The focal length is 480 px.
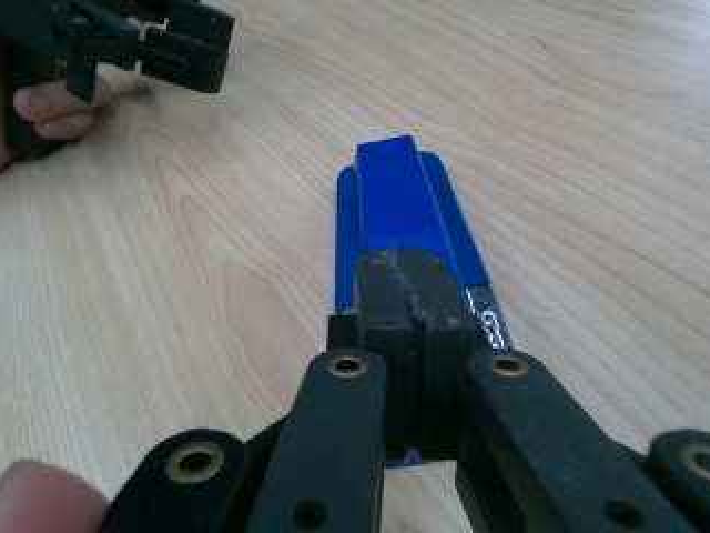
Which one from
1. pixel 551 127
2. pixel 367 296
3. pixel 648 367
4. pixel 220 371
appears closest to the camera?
pixel 367 296

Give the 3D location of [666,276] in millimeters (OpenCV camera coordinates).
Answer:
(111, 4, 170)

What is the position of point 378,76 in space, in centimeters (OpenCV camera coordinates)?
(1.4, -11.6, 29.4)

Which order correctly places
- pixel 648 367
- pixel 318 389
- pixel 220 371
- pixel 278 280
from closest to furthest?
1. pixel 318 389
2. pixel 648 367
3. pixel 220 371
4. pixel 278 280

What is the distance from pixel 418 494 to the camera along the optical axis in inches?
5.45

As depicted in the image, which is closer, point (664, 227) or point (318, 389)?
point (318, 389)

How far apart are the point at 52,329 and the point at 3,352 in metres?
0.02

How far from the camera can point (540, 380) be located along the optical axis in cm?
6.7

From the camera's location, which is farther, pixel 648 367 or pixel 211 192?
pixel 211 192

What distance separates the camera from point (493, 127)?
9.49 inches

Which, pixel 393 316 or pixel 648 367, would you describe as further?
pixel 648 367

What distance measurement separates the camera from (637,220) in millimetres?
188

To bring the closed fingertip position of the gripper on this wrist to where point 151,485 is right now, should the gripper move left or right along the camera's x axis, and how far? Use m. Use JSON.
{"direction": "left", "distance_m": 0.032}

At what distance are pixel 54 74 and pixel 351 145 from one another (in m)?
0.17

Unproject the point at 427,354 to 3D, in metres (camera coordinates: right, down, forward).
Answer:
(0.011, 0.014, 0.076)

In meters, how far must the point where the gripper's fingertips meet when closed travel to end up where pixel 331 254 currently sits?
0.10

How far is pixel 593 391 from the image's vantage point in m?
0.15

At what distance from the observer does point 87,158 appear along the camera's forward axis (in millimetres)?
293

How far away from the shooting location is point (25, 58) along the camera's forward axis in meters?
0.26

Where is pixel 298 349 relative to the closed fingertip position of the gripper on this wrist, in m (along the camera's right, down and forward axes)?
(-0.030, 0.024, 0.065)

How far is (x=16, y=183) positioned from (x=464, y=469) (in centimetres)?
32.0

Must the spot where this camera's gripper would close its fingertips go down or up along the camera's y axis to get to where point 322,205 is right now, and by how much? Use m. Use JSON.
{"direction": "up", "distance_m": 0.035}

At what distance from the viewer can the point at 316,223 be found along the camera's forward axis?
0.721 ft

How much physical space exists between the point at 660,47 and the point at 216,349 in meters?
0.28

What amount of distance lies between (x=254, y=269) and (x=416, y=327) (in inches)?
5.49

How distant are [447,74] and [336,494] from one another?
275 millimetres

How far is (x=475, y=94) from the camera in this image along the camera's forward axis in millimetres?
263
